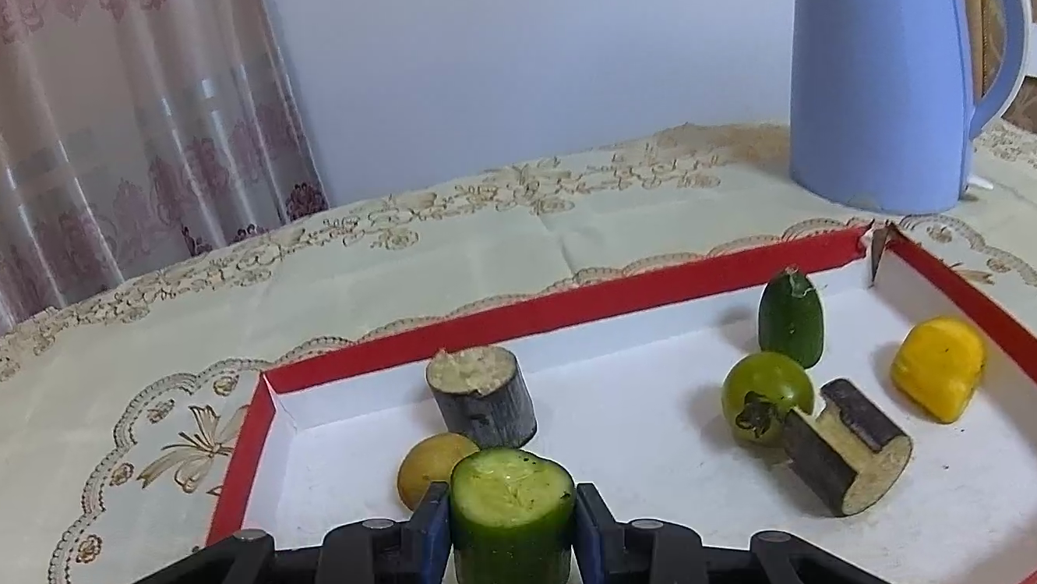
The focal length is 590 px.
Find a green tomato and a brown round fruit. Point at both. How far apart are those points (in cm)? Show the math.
Green tomato: at (765, 396), depth ~ 18.5 cm
Brown round fruit: at (428, 465), depth ~ 18.8 cm
Offset across the image ~ 11.6 cm
Depth offset = 18.8 - 18.5 = 0.3 cm
Straight-line distance = sqrt(offset across the image**2 + depth offset**2) = sqrt(11.6**2 + 0.3**2) = 11.6 cm
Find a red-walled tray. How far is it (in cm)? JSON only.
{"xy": [548, 316], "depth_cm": 25.7}
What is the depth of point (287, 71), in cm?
106.7
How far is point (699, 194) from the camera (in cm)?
41.0
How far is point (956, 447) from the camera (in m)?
0.177
